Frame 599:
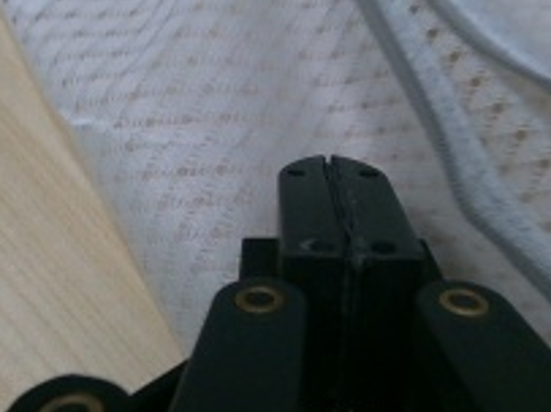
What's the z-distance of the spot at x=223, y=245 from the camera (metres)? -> 0.123
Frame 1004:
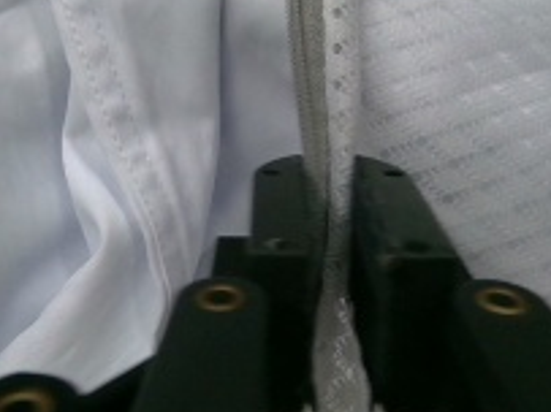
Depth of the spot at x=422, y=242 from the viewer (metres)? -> 0.076
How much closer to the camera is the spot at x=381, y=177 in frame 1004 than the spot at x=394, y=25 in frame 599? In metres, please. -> 0.035
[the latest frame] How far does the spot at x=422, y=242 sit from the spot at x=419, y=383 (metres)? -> 0.017
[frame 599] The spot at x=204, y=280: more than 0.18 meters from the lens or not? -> No
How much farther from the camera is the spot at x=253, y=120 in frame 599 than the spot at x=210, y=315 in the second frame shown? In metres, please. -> 0.064
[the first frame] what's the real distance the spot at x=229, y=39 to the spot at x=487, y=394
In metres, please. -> 0.100
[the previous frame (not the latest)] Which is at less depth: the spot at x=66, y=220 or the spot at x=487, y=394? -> spot at x=487, y=394
